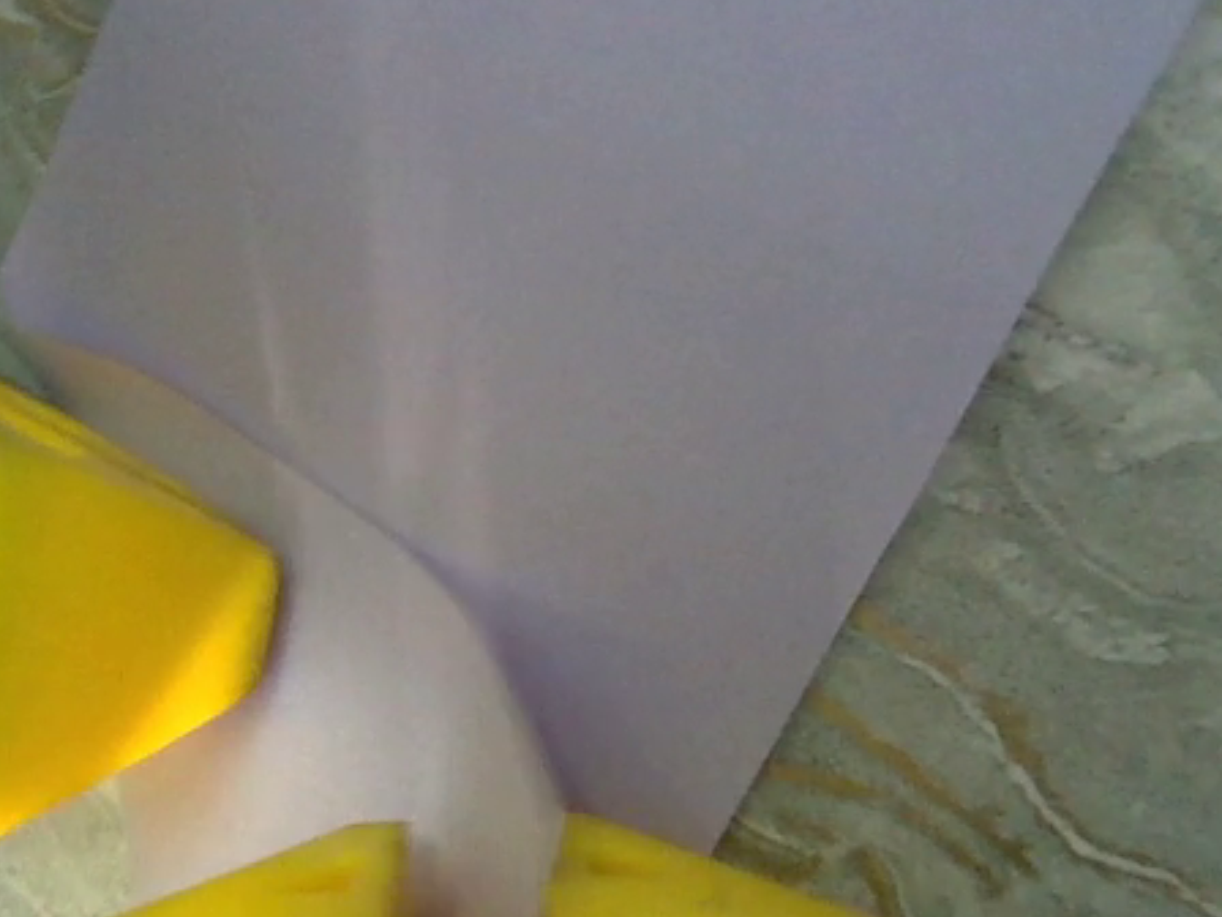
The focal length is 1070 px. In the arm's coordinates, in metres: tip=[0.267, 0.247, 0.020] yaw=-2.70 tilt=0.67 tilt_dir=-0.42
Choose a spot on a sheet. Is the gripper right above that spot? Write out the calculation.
Sheet: at (672, 219)
Going straight down, the gripper lands at: (477, 863)
Gap right in the picture ≈ 0.018 m
Gap up in the picture ≈ 0.055 m
Picture right, in the arm's axes = (cos(yaw), sin(yaw)) = (cos(-2.70), sin(-2.70)) = (-0.904, -0.427)
Picture up, in the arm's axes = (-sin(yaw), cos(yaw)) = (0.427, -0.904)
Move = gap right × picture right + gap up × picture up = 0.018 × (-0.904, -0.427) + 0.055 × (0.427, -0.904) = (0.007, -0.057) m
New position = tip + move = (0.267, 0.247) + (0.007, -0.057) = (0.274, 0.190) m
Distance to move = √(0.007² + (-0.057)²) = 0.057 m
Lined up (within 0.02 m)? 0.057 ≥ 0.02, so no
